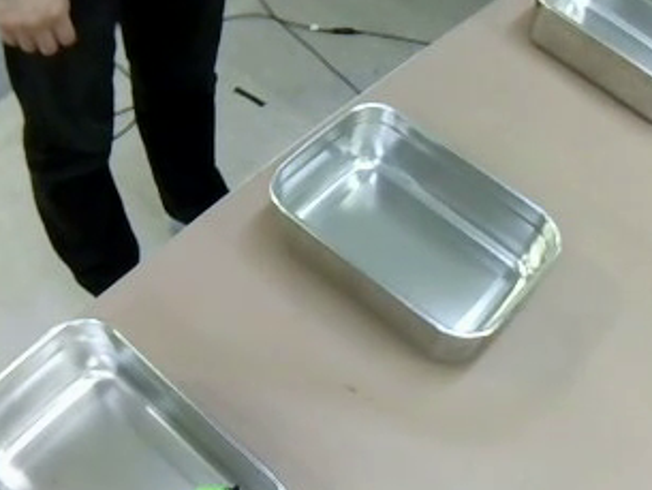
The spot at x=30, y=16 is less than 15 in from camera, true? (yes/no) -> No.
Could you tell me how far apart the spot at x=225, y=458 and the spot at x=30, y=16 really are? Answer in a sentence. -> The 3D distance between the spot at x=225, y=458 and the spot at x=30, y=16 comes to 21.6 in.
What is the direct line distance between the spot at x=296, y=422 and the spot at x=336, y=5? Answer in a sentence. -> A string stretched from the spot at x=296, y=422 to the spot at x=336, y=5 would measure 70.4 in.
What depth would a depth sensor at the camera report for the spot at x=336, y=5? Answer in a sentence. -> Looking through the camera, the spot at x=336, y=5 is about 82.4 in away.
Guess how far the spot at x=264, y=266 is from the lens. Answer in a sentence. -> Seen from the camera, the spot at x=264, y=266 lies at a depth of 21.5 in.
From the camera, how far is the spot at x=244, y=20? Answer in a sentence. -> Judging by eye, the spot at x=244, y=20 is 80.0 in from the camera.
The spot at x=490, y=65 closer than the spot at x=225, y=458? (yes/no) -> No.
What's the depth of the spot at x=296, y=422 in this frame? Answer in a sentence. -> The distance from the camera to the spot at x=296, y=422 is 19.1 in.
